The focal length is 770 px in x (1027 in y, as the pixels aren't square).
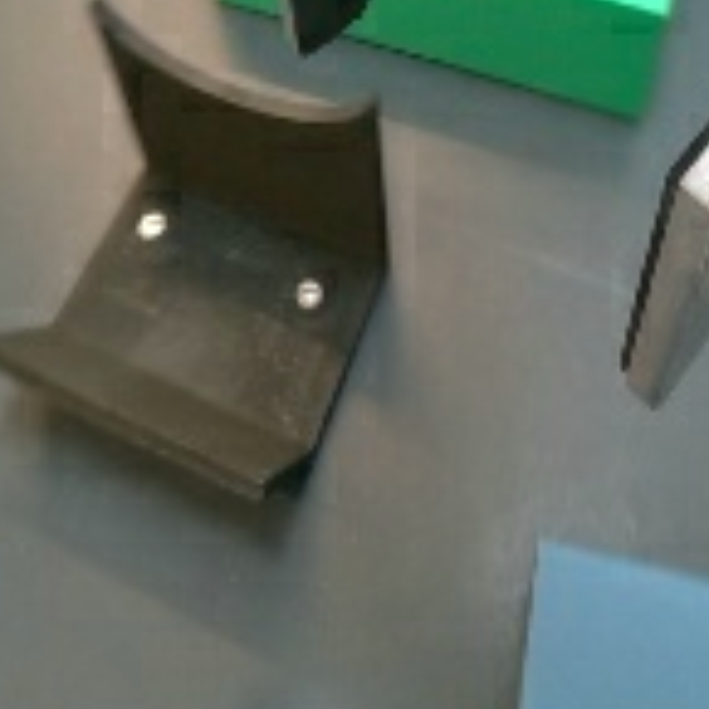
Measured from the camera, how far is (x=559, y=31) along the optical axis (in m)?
0.34

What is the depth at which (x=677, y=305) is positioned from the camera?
0.378ft

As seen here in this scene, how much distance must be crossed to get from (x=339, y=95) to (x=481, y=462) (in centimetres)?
16.2

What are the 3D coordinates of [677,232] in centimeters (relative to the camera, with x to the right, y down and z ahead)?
(4.8, -1.4, 10.9)

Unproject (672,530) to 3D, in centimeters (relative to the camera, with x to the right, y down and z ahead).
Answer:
(11.6, 4.8, 27.0)

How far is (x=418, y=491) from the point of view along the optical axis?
28.7cm

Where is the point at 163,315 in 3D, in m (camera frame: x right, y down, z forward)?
(-0.077, -0.012, 0.322)

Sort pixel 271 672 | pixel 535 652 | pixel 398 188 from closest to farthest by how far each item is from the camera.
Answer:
pixel 535 652 → pixel 271 672 → pixel 398 188

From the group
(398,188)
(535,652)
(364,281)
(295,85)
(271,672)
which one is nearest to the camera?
(535,652)

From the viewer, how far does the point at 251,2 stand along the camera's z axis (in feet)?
1.31

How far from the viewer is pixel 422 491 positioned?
0.29 m

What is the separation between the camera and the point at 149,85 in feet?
1.04

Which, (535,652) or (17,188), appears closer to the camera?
(535,652)

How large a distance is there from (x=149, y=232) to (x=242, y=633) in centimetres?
13.6

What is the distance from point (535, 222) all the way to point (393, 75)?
0.316ft

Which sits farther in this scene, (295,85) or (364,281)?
(295,85)

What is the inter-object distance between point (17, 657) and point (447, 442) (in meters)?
0.16

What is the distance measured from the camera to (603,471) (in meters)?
0.28

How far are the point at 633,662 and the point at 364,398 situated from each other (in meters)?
0.13

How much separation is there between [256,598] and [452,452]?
0.267 feet

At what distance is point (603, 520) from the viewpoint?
0.899ft

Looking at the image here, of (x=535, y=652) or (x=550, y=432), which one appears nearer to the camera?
(x=535, y=652)

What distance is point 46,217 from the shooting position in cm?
35.8
